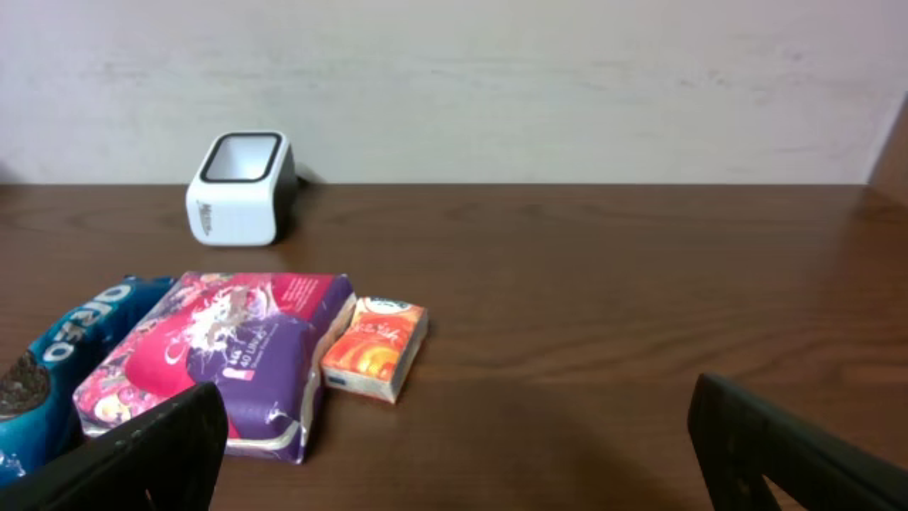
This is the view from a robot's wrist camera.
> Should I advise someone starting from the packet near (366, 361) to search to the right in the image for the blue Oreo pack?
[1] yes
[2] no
[2] no
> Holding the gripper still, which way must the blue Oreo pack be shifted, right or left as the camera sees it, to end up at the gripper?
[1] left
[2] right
[2] right
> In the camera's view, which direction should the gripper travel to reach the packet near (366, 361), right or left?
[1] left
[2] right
[1] left
